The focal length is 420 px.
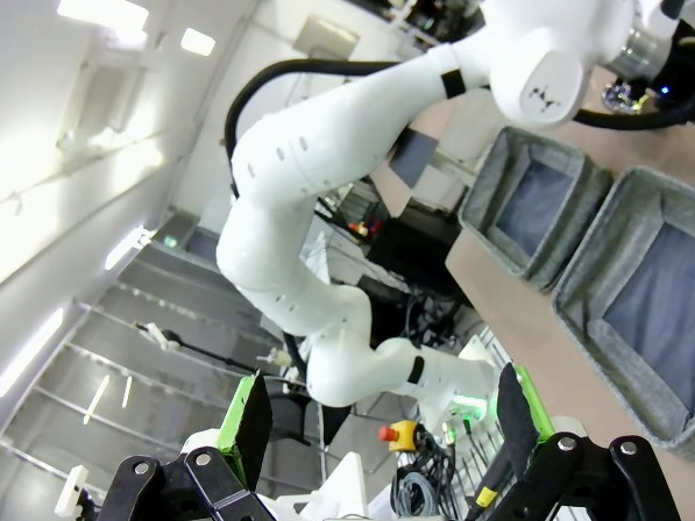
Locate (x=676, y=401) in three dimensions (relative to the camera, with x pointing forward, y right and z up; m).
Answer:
(0.332, 0.346, -0.148)

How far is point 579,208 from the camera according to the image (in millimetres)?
556

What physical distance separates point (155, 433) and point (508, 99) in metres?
3.37

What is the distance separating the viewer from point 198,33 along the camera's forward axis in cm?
356.2

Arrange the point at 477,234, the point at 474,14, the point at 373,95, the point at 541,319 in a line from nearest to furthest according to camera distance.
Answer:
the point at 373,95, the point at 541,319, the point at 477,234, the point at 474,14

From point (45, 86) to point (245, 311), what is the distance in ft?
11.14

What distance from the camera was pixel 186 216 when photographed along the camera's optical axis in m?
5.74

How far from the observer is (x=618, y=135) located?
0.57m

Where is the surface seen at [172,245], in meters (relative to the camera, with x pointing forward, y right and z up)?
(4.993, -2.177, 0.185)

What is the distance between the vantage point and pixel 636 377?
396mm

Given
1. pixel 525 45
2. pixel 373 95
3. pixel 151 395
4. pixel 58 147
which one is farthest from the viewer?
pixel 151 395

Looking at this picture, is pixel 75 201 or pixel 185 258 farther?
pixel 185 258

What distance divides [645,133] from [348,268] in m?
2.32

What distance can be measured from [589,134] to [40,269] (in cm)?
309.8

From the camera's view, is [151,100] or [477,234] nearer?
[477,234]

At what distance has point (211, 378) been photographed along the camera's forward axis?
3.65 m

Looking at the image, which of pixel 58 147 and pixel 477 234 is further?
pixel 58 147

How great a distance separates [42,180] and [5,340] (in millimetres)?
1078

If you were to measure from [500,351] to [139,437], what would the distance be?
2.94 m

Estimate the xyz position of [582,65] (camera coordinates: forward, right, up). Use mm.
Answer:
(306, 206, 173)

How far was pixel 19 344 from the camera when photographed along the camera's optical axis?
230.9cm

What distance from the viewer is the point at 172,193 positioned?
5.58 metres

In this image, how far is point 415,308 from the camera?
2701 mm
